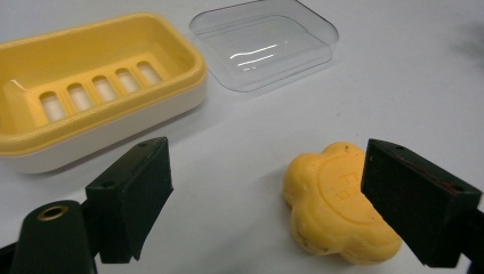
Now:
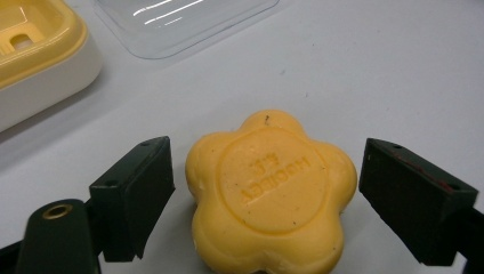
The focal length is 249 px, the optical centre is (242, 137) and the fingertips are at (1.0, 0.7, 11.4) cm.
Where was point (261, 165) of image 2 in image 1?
[346, 178]
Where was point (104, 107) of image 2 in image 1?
[204, 124]
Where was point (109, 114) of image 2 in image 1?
[208, 130]
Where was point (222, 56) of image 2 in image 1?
[292, 96]
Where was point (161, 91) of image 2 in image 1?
[248, 117]
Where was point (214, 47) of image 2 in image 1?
[286, 88]
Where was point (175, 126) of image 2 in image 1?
[260, 145]
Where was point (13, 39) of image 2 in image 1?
[137, 64]
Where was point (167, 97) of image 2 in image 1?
[252, 122]
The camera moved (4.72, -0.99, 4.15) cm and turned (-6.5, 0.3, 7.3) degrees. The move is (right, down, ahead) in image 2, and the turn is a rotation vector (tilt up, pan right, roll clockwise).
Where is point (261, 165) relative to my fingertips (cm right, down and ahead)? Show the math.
Match in image 1: (346, 178)
Lens distortion: small
Corrected for the turn = (346, 178) rotated by (6.5, -0.3, -7.3) degrees = (346, 136)
Shift in x = 346 − 261 = 85 px
Pixels from centre = 346 − 242 = 104 px
Depth = (focal length × move right − pixels from centre × move ahead) / shift = (249 × 4.72 − 104 × 4.15) / 85 = (1175.28 − 431.6) / 85 = 743.68 / 85 = 8.7 cm
Right of the camera = (x − centre x) × depth / focal length = (261 − 242) × 8.7 / 249 = 0.7 cm
Down from the camera = (y − centre y) × depth / focal length = (165 − 137) × 8.7 / 249 = 1.0 cm
From the fingertips = (right, down, depth) − fingertips = (0.7, 1.0, 8.7) − (1.0, 0.7, 11.4) = (-0.3, 0.3, -2.7) cm
Between the fingers? maybe
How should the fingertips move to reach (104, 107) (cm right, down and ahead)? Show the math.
Match in image 1: (204, 124)
Lens distortion: small
Corrected for the turn = (204, 124) rotated by (6.5, -0.3, -7.3) degrees = (199, 101)
Shift in x = 199 − 104 = 95 px
Pixels from centre = 199 − 242 = -43 px
Depth = (focal length × move right − pixels from centre × move ahead) / shift = (249 × 4.72 − (-43) × 4.15) / 95 = (1175.28 − (-178.45)) / 95 = 1353.73 / 95 = 14.2 cm
Right of the camera = (x − centre x) × depth / focal length = (104 − 242) × 14.2 / 249 = -7.9 cm
Down from the camera = (y − centre y) × depth / focal length = (107 − 137) × 14.2 / 249 = -1.7 cm
From the fingertips = (right, down, depth) − fingertips = (-7.9, -1.7, 14.2) − (1.0, 0.7, 11.4) = (-8.9, -2.4, 2.8) cm
Between the fingers? no
